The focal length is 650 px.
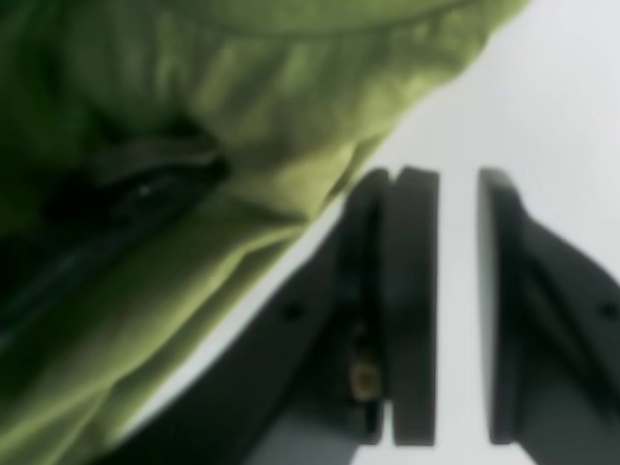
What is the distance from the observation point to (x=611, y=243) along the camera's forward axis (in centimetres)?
21.3

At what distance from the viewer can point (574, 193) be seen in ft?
0.71

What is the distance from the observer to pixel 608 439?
64mm

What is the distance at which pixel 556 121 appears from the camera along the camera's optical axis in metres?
0.22

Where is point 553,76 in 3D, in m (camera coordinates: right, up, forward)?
(0.087, 0.057, 0.222)

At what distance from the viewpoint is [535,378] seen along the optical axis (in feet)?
0.28

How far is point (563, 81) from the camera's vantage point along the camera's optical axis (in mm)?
222

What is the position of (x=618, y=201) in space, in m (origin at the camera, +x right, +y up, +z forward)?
(0.109, 0.011, 0.215)

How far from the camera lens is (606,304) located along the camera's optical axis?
7.6cm

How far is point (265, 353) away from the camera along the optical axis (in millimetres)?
78

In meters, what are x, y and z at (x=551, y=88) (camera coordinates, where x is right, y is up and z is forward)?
(0.086, 0.052, 0.222)

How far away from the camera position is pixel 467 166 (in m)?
0.22
